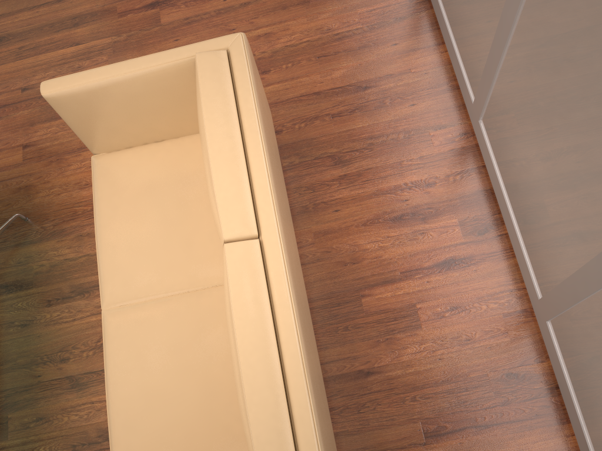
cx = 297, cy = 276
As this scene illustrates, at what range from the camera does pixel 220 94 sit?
6.35 feet

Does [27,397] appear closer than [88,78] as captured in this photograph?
No

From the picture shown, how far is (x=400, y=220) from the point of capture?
8.45 feet

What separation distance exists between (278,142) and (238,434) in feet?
5.10

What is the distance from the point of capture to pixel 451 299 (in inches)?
95.7

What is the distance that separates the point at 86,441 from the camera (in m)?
2.47

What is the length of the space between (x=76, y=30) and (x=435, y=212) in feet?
8.06

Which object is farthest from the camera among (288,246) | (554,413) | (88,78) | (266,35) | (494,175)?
(266,35)

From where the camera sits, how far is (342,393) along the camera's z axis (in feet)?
7.79

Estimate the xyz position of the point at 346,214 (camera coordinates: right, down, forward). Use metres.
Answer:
(0.25, -0.31, 2.62)

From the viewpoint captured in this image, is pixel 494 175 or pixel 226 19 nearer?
pixel 494 175

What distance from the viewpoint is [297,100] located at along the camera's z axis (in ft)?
9.35

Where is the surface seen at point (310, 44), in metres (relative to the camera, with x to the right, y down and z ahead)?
(0.08, -1.31, 2.94)

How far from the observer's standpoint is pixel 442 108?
8.92 feet

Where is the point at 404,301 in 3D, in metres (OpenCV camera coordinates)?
(0.51, 0.12, 2.46)

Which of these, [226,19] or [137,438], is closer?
[137,438]

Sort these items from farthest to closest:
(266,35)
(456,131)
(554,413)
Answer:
(266,35), (456,131), (554,413)

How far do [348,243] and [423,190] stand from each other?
0.47 m

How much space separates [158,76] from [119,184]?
1.75ft

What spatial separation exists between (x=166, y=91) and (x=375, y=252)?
47.1 inches

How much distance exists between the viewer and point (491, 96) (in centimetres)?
231

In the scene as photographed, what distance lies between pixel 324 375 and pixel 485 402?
0.72 metres

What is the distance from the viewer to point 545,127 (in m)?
1.86
